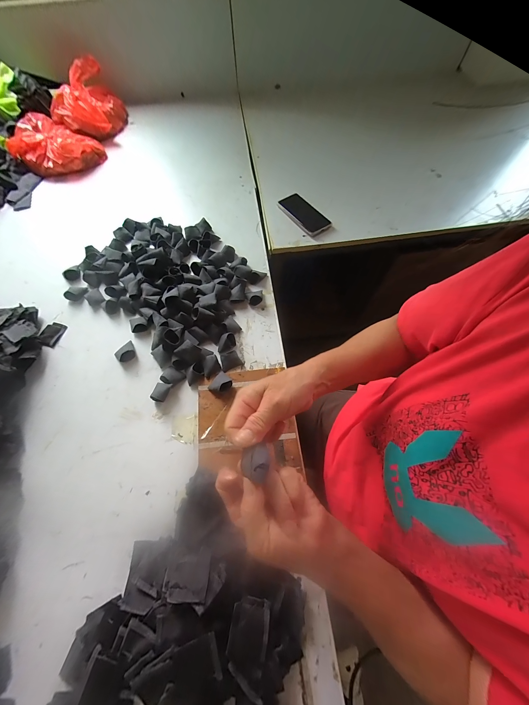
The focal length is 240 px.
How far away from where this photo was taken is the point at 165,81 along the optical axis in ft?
3.277

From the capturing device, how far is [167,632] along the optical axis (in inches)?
12.09

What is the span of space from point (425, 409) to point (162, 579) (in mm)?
394

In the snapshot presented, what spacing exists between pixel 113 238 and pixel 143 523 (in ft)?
2.146

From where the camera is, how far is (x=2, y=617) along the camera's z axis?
0.359 m

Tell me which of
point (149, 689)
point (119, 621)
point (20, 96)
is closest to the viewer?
point (149, 689)

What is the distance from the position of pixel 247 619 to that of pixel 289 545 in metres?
0.217

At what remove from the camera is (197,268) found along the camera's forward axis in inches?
23.32

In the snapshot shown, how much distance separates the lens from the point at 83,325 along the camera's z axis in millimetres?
559

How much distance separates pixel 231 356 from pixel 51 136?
948mm

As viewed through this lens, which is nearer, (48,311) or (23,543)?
(23,543)

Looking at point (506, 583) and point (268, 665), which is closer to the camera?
point (506, 583)

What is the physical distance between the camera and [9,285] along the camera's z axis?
1.969 feet

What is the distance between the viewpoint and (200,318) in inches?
20.55

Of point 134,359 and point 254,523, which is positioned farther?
point 134,359

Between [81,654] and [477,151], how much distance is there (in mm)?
1525

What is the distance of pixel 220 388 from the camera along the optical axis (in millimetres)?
470

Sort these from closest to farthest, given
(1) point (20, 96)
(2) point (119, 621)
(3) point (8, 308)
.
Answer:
1. (2) point (119, 621)
2. (3) point (8, 308)
3. (1) point (20, 96)

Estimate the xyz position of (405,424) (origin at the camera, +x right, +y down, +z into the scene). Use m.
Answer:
(0.154, 0.079, 0.265)

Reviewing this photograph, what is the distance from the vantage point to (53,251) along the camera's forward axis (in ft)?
2.121

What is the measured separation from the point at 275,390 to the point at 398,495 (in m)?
0.180

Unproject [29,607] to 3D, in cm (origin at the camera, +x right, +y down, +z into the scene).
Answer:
(-35.3, 38.3, 36.4)

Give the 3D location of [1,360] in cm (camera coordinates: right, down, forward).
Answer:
(-49.4, 1.5, 45.6)
